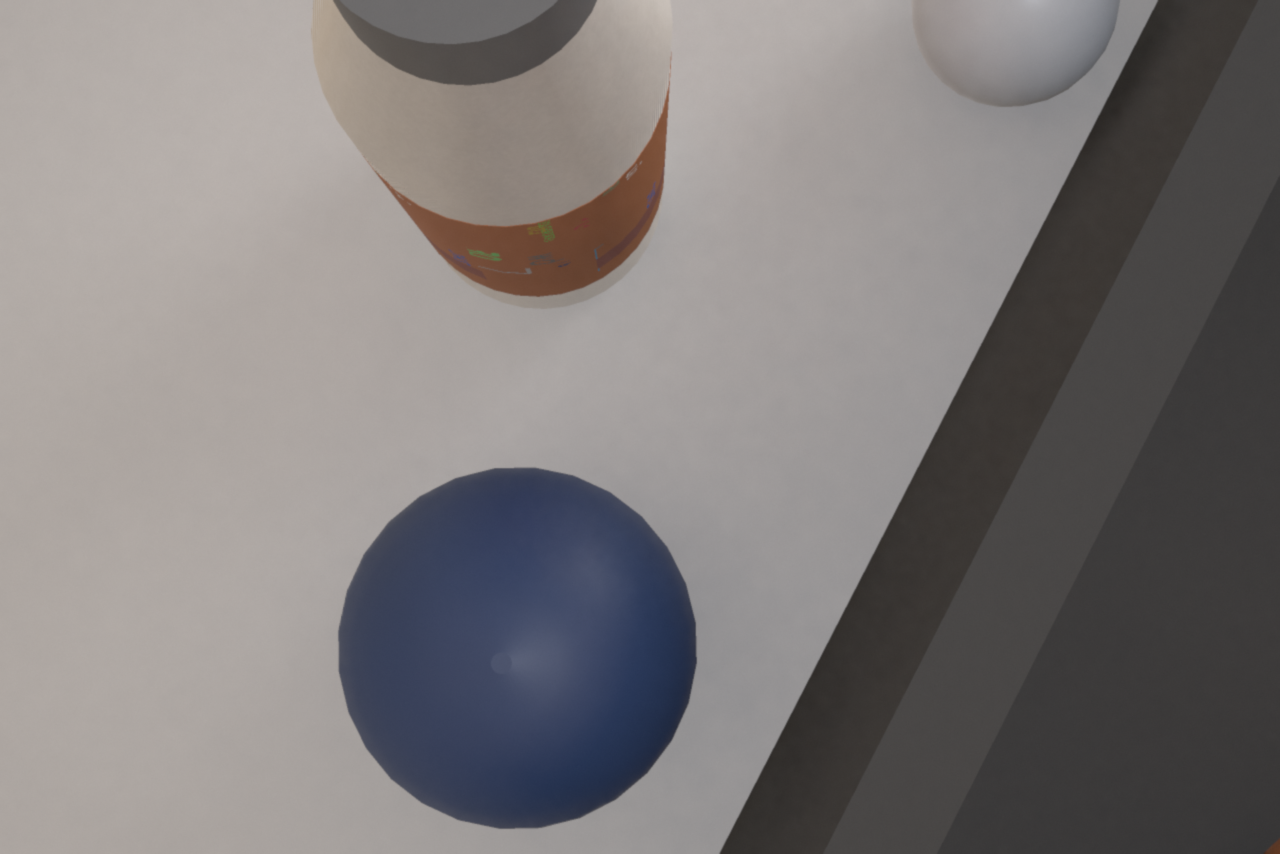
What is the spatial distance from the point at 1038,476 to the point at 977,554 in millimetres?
13

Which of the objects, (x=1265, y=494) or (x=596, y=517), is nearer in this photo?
(x=596, y=517)

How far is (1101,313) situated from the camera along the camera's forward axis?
0.183 meters

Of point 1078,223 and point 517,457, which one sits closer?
point 1078,223

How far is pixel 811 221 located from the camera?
10.24 inches

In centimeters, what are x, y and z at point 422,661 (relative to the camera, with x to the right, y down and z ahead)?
(-3.1, 3.3, 20.1)

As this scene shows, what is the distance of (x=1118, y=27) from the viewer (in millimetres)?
262

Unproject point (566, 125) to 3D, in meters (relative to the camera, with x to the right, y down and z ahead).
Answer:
(-0.008, -0.034, 0.162)

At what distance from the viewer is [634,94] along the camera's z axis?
6.62 inches

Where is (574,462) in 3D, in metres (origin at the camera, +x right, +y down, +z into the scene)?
(-0.012, 0.006, 0.257)

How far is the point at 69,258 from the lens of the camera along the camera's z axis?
260 millimetres

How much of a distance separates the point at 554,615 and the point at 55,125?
0.457 ft

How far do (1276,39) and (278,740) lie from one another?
0.194 m

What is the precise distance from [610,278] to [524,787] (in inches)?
3.59

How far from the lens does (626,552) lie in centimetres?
21.1

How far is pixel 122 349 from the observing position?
25.9cm

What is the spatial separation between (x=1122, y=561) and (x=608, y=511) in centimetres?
9.8

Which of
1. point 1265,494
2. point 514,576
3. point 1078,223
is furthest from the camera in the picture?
point 1265,494

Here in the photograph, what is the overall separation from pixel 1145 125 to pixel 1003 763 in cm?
11.1

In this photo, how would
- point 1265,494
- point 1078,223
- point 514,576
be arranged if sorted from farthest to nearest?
point 1265,494
point 1078,223
point 514,576

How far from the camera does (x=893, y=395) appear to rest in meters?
0.258

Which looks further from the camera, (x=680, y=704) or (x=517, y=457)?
(x=517, y=457)

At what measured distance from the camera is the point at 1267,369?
10.04 inches
